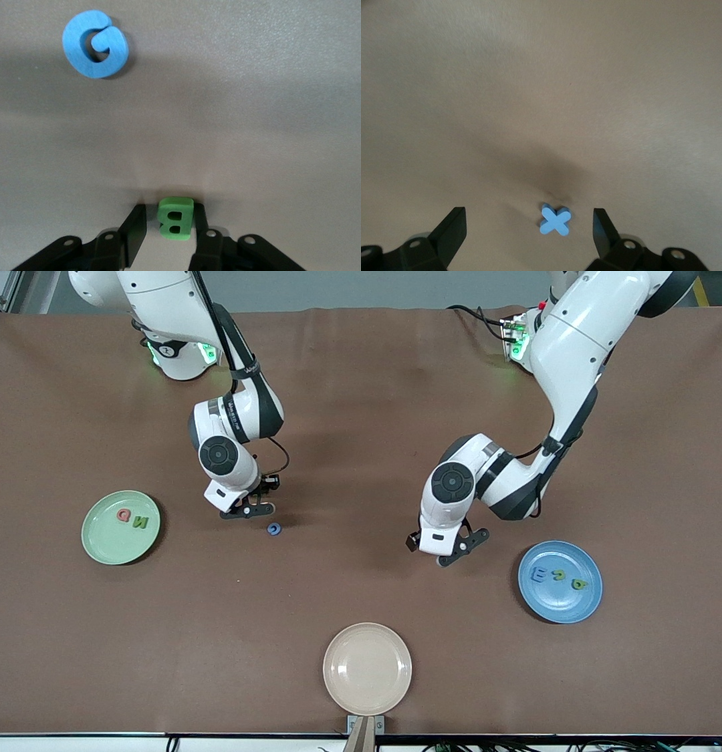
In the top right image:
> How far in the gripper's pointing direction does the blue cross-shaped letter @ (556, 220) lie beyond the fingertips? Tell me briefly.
It's 1.3cm.
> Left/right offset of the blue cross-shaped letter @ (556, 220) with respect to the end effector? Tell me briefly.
2.1cm right to line up with the blue cross-shaped letter @ (556, 220).
